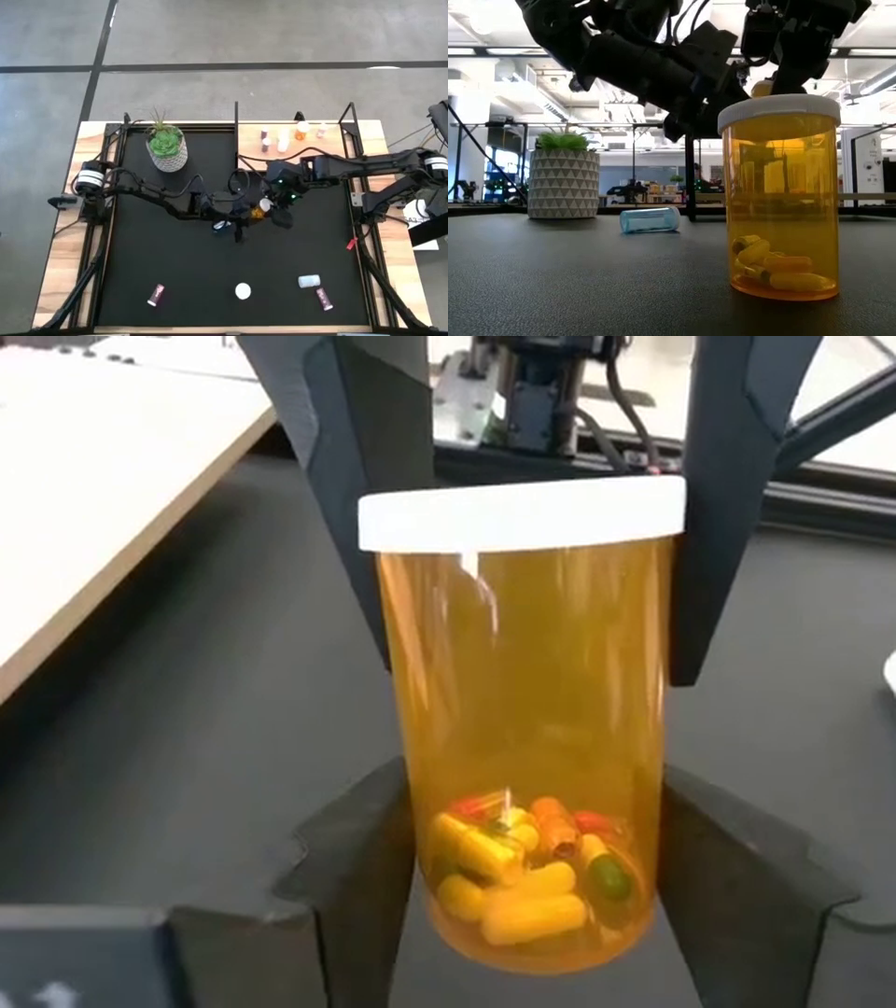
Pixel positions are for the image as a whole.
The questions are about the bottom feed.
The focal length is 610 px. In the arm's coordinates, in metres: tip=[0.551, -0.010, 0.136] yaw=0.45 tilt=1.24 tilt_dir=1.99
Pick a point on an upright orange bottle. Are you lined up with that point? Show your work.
Upright orange bottle: at (538, 740)
Spot straight below the gripper: (531, 782)
Gap right in the picture ≈ -0.005 m
Gap up in the picture ≈ -0.018 m (measured parallel to the ground, though from here the point appears above the landing spot)
Picture right, in the arm's axes = (cos(yaw), sin(yaw)) = (cos(0.45), sin(0.45)) = (0.900, 0.435)
Picture up, in the arm's axes = (-sin(yaw), cos(yaw)) = (-0.435, 0.900)
Move = gap right × picture right + gap up × picture up = -0.005 × (0.900, 0.435) + (-0.018) × (-0.435, 0.900) = (0.003, -0.018) m
New position = tip + move = (0.551, -0.010) + (0.003, -0.018) = (0.554, -0.028) m
Length of the move = √(0.003² + (-0.018)²) = 0.018 m
Lined up (within 0.02 m)? 0.018 < 0.02, so yes
